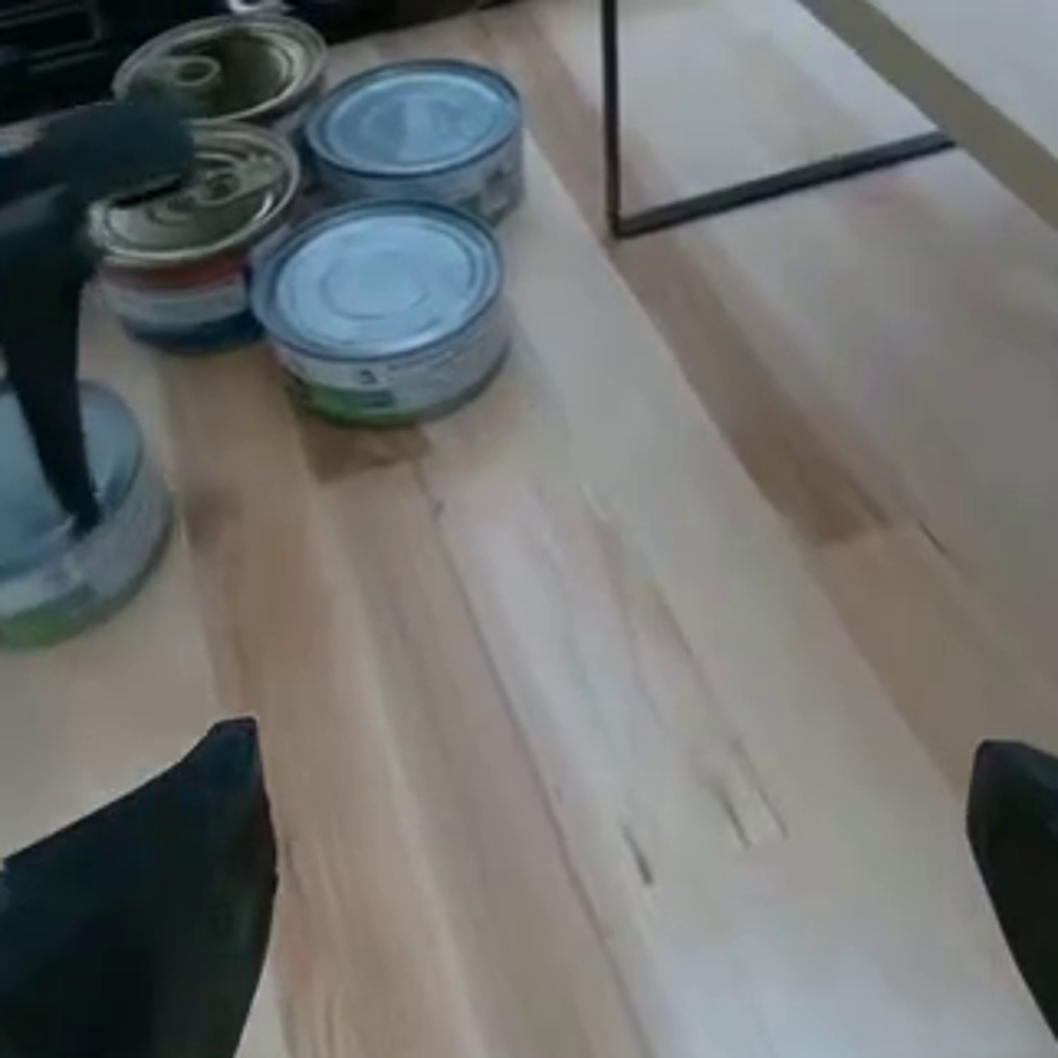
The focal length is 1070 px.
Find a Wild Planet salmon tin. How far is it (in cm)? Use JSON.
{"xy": [415, 129], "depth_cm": 41.7}
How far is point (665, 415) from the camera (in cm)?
36.0
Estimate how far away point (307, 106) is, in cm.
43.2
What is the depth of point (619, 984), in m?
0.25
